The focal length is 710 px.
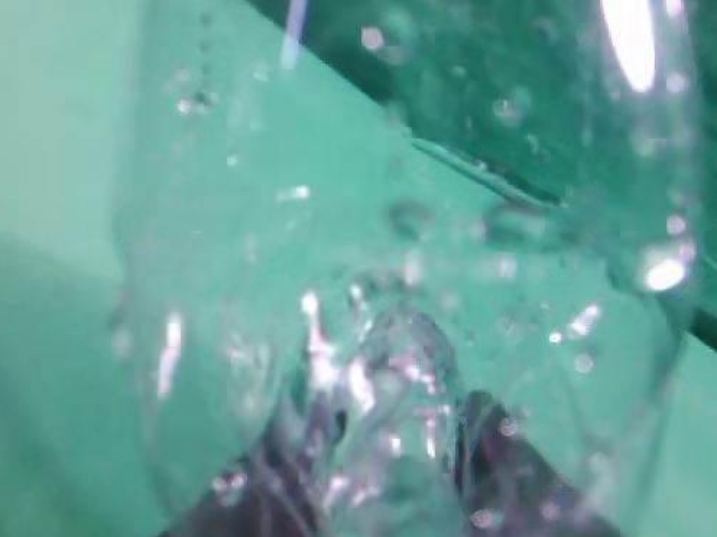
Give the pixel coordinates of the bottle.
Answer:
[404, 270]

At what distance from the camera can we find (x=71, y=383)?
324 millimetres

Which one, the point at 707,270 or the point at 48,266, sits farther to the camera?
the point at 707,270

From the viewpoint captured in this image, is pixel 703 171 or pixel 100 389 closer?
pixel 100 389

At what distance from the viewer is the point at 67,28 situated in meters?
0.446

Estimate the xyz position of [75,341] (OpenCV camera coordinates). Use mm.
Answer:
(-129, 33, 336)

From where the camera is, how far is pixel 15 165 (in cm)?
37.6

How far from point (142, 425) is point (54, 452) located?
3.5 cm

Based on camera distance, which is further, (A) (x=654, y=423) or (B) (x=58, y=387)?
(A) (x=654, y=423)

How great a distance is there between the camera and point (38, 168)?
38.0 centimetres

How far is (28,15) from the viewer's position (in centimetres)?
44.0

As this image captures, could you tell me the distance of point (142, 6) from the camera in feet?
1.573

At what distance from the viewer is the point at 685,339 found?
46.2cm

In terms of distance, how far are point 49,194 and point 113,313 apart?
0.077 meters

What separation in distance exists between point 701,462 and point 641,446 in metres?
0.042

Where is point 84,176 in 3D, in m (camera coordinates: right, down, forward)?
(-0.147, -0.050, 0.388)

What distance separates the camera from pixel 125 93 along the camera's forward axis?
0.429m

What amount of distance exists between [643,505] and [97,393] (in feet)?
0.924
